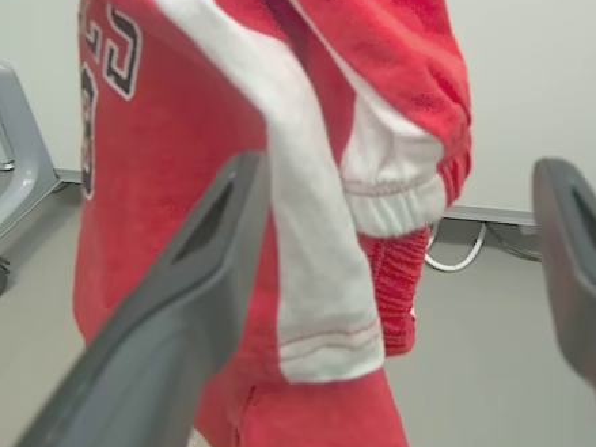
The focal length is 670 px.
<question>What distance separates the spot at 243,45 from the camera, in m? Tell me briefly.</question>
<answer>The z-distance from the camera to the spot at 243,45 is 0.115 metres.</answer>
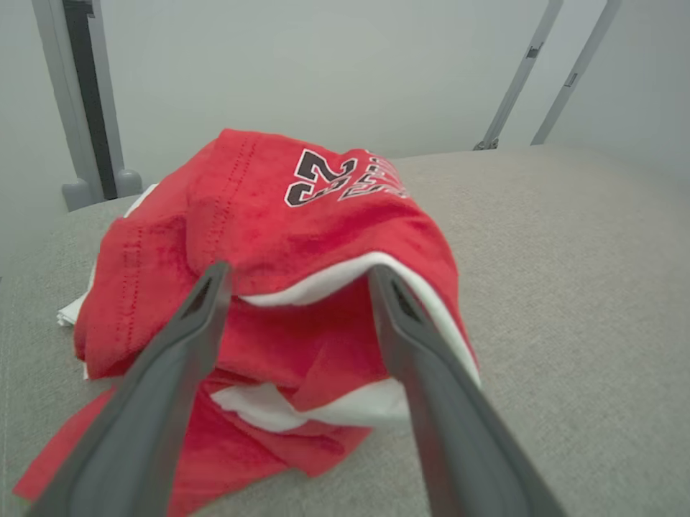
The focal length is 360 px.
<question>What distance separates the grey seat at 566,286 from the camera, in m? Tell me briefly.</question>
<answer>The z-distance from the camera to the grey seat at 566,286 is 0.329 metres.</answer>
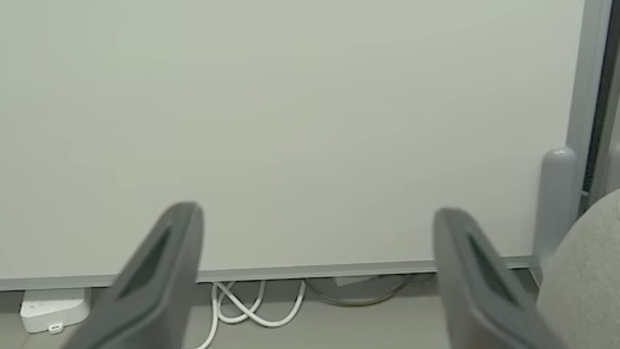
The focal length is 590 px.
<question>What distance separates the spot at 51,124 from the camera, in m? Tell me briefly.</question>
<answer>The z-distance from the camera to the spot at 51,124 is 0.717 metres.</answer>
